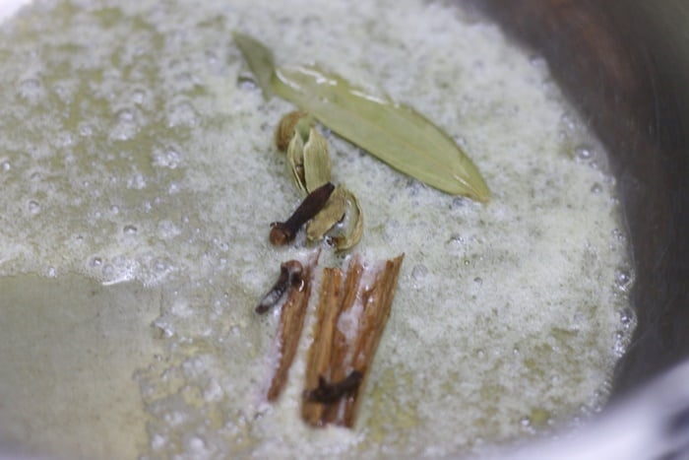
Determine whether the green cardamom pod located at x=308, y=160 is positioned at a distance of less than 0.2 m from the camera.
No.

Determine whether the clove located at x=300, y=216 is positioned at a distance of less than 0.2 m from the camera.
No.

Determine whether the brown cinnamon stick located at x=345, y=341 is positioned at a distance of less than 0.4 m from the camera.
Yes.

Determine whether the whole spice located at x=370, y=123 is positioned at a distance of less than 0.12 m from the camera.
No.

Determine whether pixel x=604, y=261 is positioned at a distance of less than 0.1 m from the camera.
No.

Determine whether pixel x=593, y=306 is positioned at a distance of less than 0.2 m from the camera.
No.

